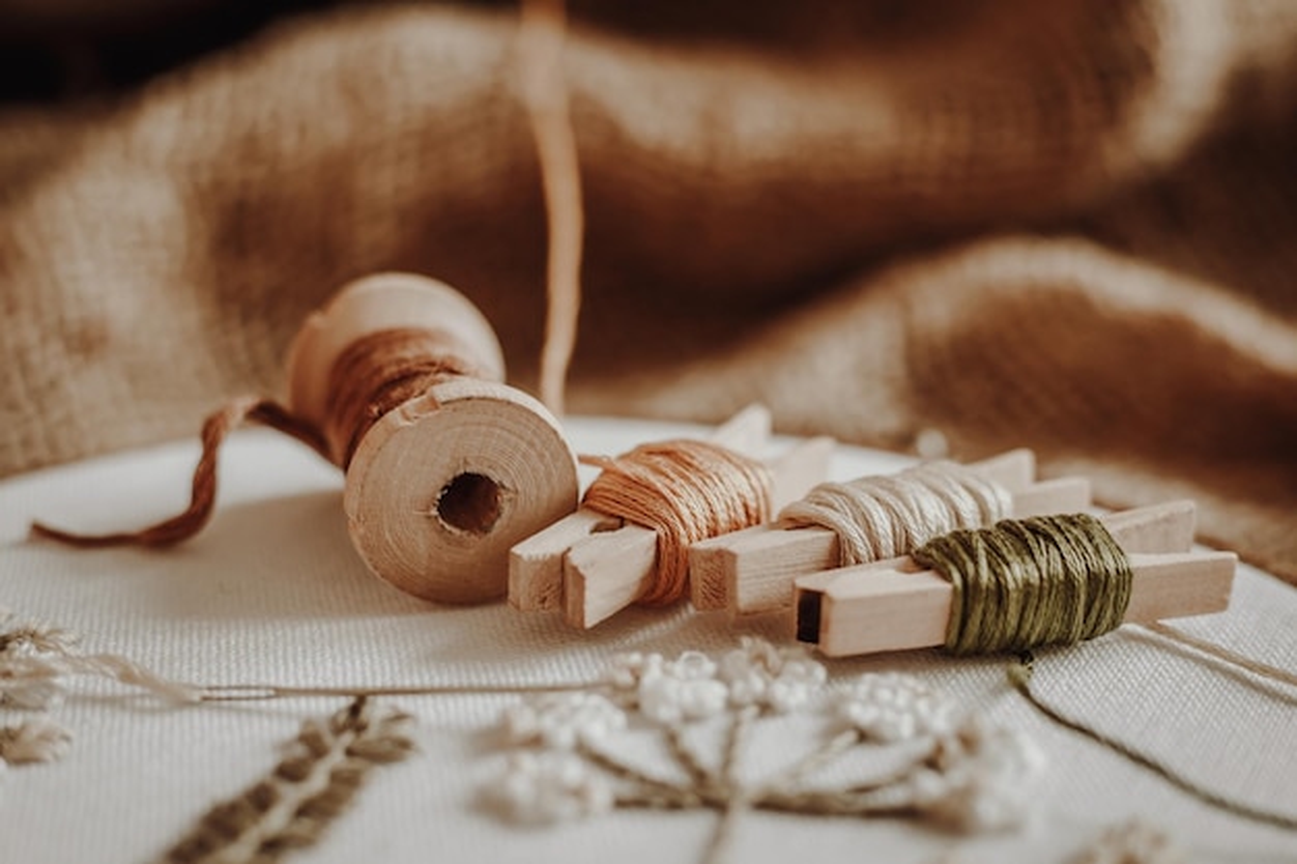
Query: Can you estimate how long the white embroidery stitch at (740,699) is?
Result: approximately 6.3 centimetres
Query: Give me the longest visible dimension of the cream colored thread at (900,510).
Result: approximately 3.1 centimetres
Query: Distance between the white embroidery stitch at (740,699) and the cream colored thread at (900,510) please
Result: approximately 3.6 centimetres
